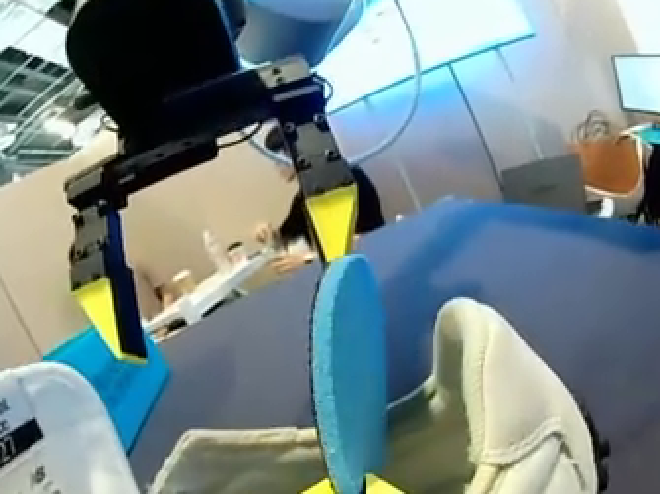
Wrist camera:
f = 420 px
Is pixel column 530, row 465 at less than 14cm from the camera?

yes

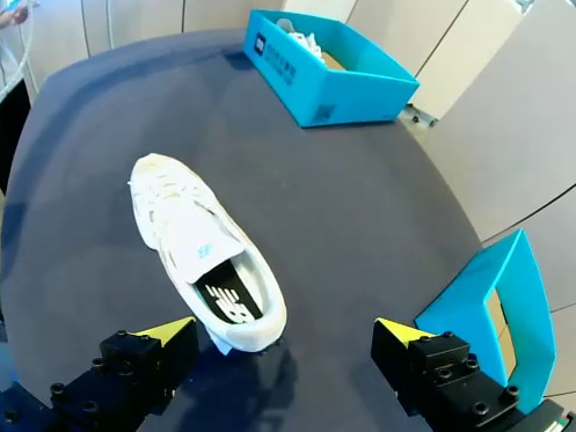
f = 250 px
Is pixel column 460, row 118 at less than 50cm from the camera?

no

